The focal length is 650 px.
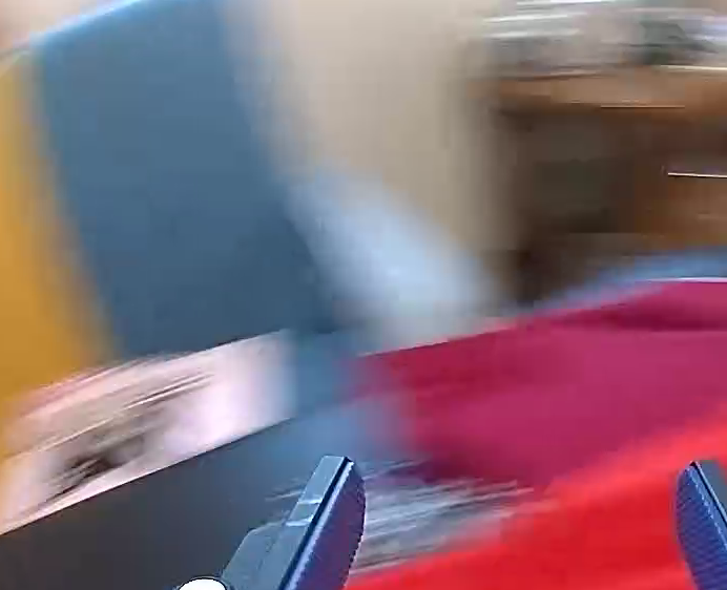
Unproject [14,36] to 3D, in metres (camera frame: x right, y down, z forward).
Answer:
(-0.589, -0.400, 0.877)

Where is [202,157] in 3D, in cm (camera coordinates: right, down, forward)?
(-22.3, -18.1, 84.5)

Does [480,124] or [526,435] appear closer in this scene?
[526,435]

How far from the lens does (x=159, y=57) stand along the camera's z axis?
817 mm

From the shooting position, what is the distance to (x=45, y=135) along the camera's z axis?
0.797 m

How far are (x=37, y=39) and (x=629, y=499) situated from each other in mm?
914

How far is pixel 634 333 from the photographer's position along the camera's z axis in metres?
0.321

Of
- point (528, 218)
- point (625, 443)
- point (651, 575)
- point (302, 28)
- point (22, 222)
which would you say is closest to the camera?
point (651, 575)

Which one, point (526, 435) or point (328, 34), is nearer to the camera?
point (526, 435)

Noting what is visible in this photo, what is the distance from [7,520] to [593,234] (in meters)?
1.199

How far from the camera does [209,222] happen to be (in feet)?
2.820

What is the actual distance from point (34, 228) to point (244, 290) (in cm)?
31.7

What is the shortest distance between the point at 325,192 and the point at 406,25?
1.601 ft

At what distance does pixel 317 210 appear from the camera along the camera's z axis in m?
0.793

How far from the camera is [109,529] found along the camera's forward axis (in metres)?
0.374

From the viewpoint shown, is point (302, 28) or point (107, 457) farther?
point (302, 28)

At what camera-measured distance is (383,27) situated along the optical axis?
1130 millimetres

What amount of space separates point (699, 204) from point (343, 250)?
0.631 m

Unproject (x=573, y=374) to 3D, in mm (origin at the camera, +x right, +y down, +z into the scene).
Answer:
(103, 40, 307)

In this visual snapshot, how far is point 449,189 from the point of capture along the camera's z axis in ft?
4.196

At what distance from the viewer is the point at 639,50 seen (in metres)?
0.968

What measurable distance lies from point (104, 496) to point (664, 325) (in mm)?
374

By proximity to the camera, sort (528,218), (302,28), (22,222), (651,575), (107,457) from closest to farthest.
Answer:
(651,575) < (107,457) < (22,222) < (302,28) < (528,218)
